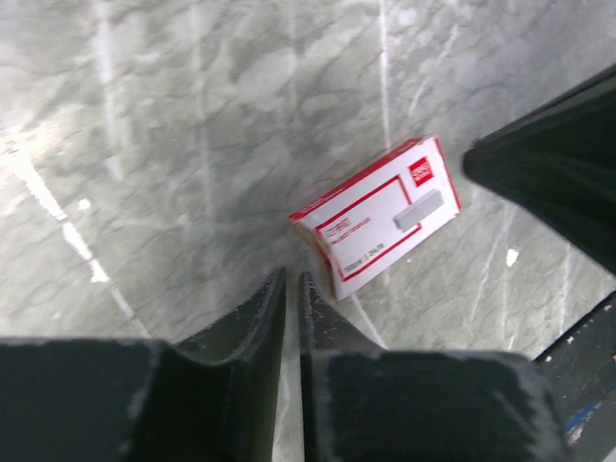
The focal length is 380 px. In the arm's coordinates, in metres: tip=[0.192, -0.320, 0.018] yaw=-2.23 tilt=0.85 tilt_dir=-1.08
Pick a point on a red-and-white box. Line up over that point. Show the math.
Red-and-white box: at (362, 226)
Where the gripper would land: (286, 275)
Gap right in the image ≈ 0.027 m
Gap up in the image ≈ 0.020 m
Image right, in the arm's axes = (cos(yaw), sin(yaw)) = (cos(-2.23), sin(-2.23)) = (-0.612, -0.790)
Image up, in the arm's axes = (-sin(yaw), cos(yaw)) = (0.790, -0.612)
Move = gap right × image right + gap up × image up = 0.027 × (-0.612, -0.790) + 0.020 × (0.790, -0.612) = (-0.001, -0.034) m
Target = tip + move = (0.192, -0.320) + (-0.001, -0.034) = (0.191, -0.354) m
Distance to move = √((-0.001)² + (-0.034)²) = 0.034 m
Lined up before moving (within 0.02 m)? 0.034 ≥ 0.02, so no
